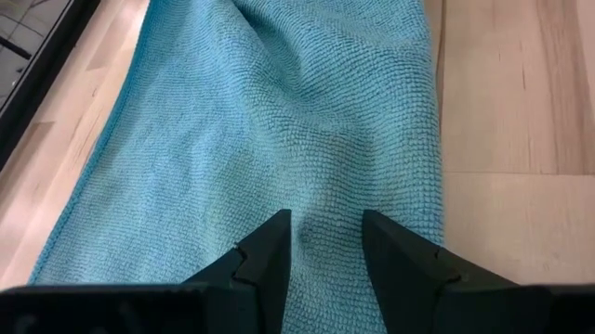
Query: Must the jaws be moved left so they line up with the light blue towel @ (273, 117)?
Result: Yes
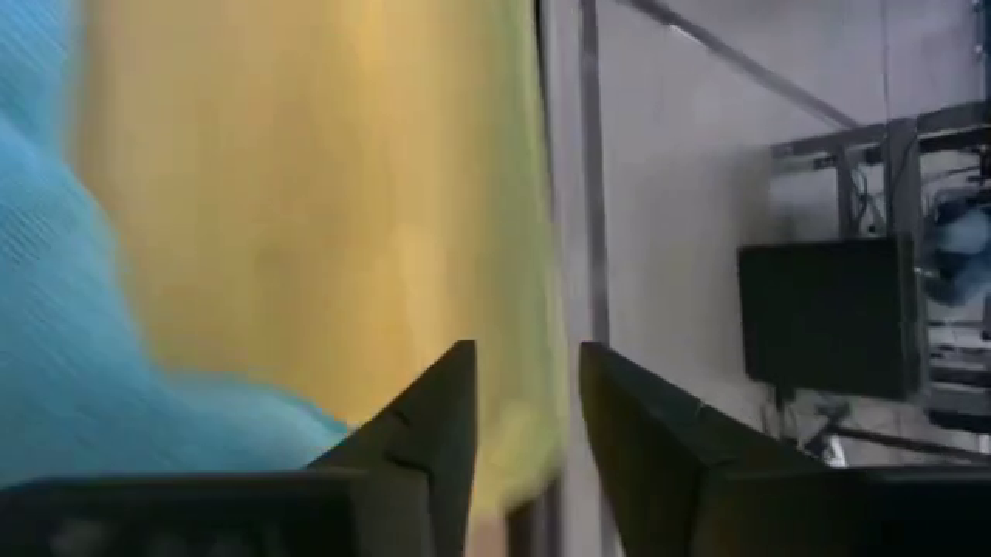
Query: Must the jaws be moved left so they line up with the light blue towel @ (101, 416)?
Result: Yes
